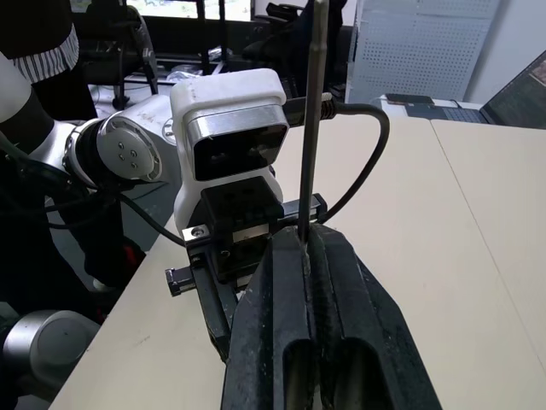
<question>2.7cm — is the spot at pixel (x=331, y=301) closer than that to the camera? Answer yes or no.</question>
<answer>No.</answer>
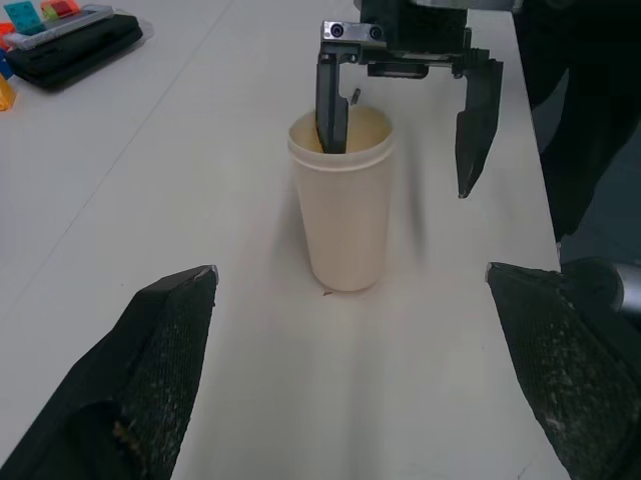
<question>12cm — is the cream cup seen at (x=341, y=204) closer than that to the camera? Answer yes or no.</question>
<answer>No.</answer>
